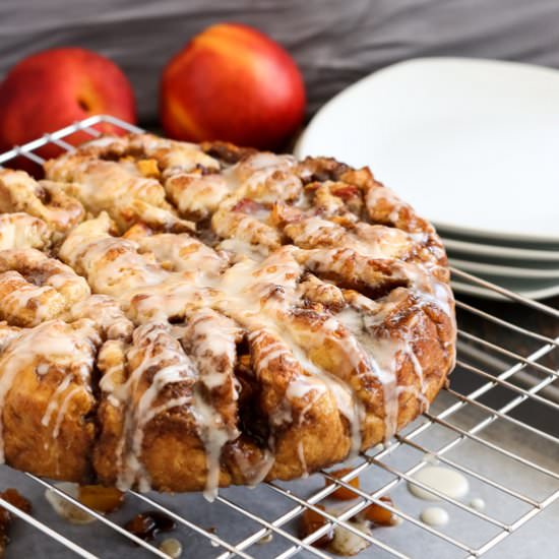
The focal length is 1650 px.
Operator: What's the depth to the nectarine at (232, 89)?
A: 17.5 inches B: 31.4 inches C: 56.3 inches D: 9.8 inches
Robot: B
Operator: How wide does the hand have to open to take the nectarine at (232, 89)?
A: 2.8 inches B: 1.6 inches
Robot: A
